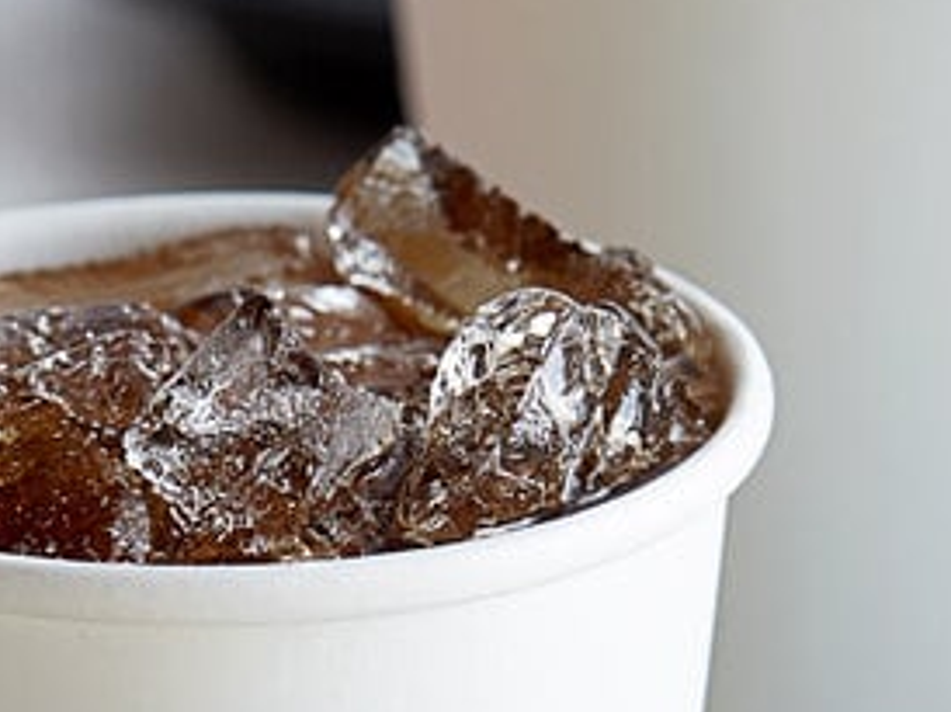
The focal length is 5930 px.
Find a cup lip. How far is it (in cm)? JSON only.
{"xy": [144, 588], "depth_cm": 43.8}
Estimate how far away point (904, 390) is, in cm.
60.5
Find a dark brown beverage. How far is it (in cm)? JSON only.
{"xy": [251, 387], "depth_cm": 46.0}
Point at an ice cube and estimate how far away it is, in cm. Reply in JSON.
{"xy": [268, 449], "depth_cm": 45.4}
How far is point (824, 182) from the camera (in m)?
0.592
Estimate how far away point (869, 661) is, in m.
0.621
